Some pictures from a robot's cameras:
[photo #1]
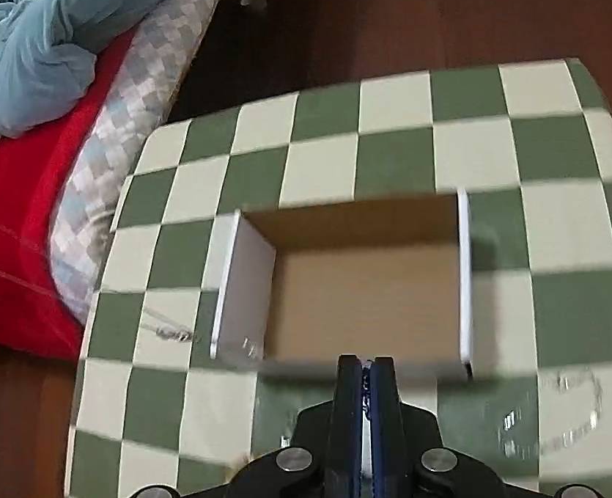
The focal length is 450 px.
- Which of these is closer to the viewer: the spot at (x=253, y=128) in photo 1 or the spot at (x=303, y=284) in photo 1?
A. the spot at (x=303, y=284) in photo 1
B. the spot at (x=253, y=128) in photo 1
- A
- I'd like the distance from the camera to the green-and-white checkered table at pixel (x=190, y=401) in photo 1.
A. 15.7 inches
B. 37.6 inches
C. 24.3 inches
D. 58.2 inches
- A
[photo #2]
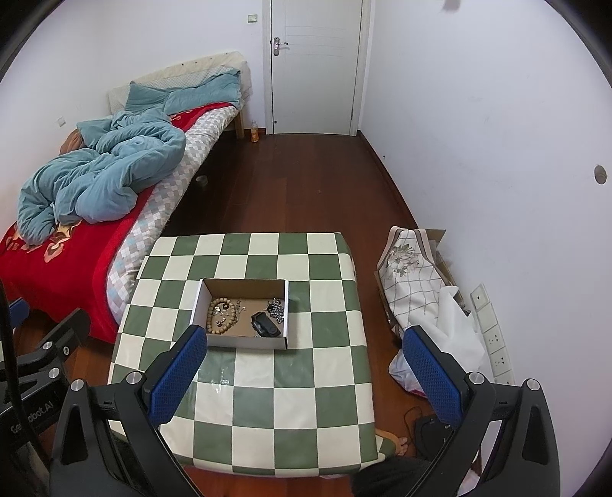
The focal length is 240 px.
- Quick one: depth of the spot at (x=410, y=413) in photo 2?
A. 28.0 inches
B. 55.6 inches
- A
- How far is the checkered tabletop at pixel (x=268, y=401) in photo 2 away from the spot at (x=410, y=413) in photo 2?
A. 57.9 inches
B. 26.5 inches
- B
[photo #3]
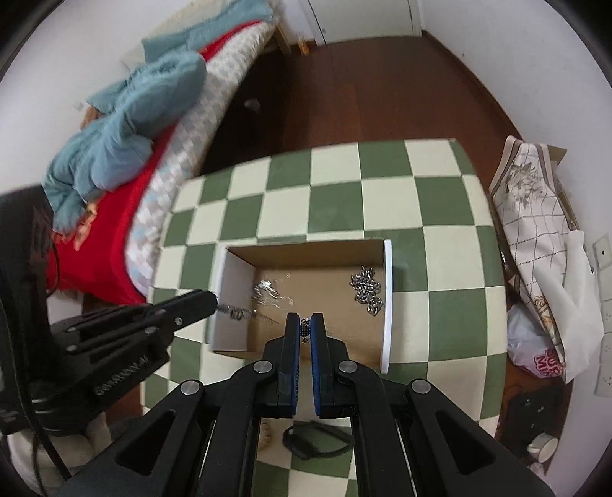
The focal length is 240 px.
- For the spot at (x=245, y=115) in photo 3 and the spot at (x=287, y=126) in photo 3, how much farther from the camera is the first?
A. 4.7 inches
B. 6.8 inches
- B
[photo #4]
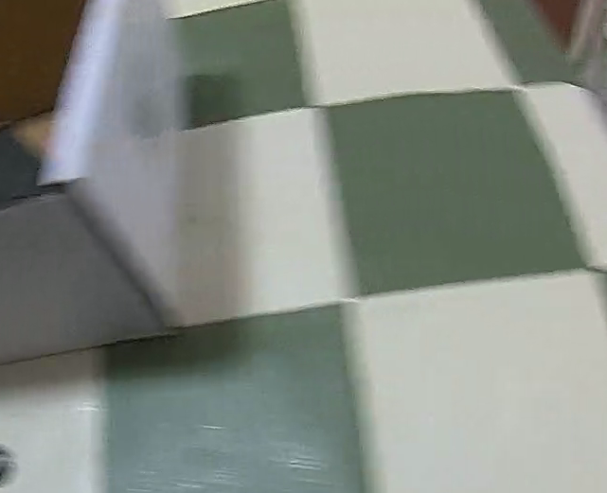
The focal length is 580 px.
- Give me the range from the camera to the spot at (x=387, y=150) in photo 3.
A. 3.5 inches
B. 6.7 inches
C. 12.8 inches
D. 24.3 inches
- C
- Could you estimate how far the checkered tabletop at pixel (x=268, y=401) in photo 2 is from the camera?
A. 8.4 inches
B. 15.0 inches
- B
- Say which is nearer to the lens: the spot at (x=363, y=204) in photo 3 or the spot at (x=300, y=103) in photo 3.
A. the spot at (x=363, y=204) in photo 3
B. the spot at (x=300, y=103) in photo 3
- A
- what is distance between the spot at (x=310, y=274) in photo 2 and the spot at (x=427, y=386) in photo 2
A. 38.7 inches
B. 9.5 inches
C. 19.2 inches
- C
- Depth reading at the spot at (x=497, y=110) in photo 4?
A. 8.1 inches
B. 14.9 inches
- A
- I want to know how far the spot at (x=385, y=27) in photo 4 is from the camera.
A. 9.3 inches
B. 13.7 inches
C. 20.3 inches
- A
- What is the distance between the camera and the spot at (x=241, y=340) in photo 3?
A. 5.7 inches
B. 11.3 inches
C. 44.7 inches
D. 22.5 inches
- B
